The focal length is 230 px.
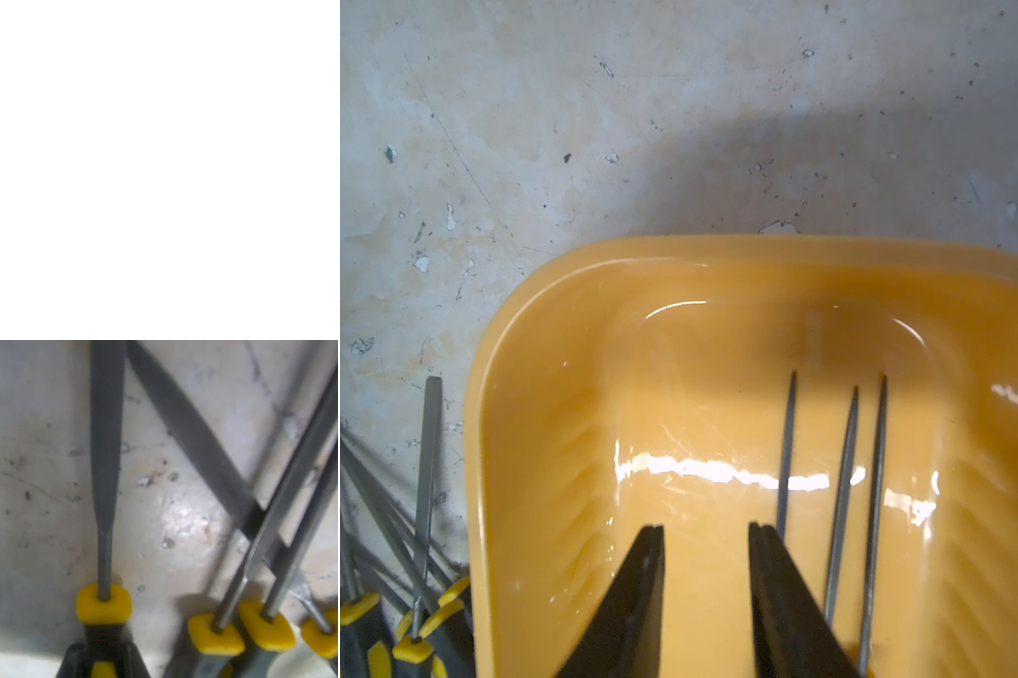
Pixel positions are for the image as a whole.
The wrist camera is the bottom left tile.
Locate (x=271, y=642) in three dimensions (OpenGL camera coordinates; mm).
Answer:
(31, -39, -82)

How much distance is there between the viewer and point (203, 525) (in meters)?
0.073

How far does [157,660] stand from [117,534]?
0.060 m

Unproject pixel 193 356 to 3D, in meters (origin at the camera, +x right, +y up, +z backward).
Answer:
(0.004, 0.030, -0.054)

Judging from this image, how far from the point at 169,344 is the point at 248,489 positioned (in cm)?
3.8

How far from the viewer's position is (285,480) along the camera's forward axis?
0.069 metres

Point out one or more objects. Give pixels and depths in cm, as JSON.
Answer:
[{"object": "file", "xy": [106, 438], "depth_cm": 5.3}]

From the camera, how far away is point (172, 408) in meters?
0.056

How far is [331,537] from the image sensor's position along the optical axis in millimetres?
87

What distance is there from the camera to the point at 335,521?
0.084 metres

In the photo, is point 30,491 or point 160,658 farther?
point 160,658

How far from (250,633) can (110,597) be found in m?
0.048

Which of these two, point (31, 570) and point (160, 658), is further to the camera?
point (160, 658)

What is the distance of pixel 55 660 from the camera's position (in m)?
0.082

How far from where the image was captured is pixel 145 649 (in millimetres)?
91

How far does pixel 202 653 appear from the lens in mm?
81

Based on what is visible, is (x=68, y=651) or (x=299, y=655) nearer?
(x=68, y=651)
